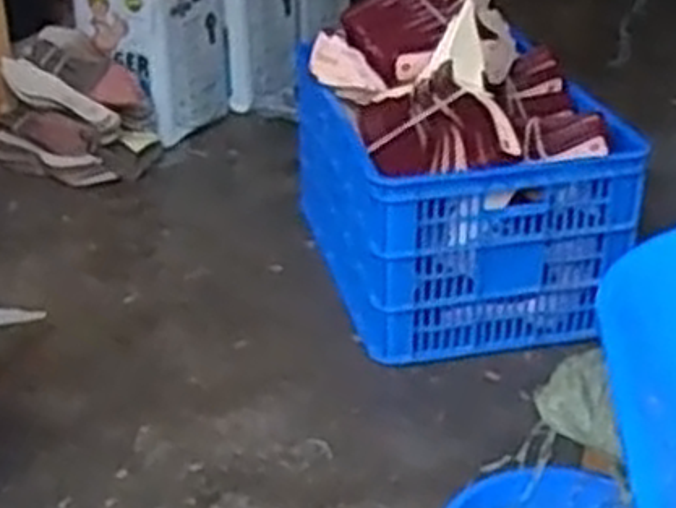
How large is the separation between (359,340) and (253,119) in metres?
0.940

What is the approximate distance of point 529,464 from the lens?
1.155 m

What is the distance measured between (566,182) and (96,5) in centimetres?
115.4

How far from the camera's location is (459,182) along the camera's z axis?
1.676m

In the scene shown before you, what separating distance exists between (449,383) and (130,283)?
59.2 centimetres

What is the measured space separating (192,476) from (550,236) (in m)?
0.611

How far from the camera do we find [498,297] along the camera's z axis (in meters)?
1.745

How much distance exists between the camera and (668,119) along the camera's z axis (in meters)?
2.787

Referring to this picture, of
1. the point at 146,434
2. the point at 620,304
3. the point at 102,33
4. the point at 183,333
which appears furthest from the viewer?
the point at 102,33

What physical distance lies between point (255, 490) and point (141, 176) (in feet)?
3.172

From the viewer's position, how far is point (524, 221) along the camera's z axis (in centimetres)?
171.2

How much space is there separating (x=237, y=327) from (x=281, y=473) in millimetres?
352

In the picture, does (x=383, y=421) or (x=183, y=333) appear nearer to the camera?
(x=383, y=421)

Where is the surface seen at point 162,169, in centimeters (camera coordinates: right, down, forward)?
(-34.8, -16.8, 235.5)

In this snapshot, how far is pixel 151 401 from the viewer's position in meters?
1.681

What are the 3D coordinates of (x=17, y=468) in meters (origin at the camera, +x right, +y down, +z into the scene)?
(-0.425, 0.284, 1.567)

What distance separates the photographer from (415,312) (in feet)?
5.684

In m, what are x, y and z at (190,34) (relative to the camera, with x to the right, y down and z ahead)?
(-0.303, -0.450, 2.431)

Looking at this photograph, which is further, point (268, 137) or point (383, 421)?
point (268, 137)

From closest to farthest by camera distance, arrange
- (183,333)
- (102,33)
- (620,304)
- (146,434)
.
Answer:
(620,304), (146,434), (183,333), (102,33)

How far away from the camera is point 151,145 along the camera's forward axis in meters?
2.346

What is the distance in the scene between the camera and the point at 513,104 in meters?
1.832
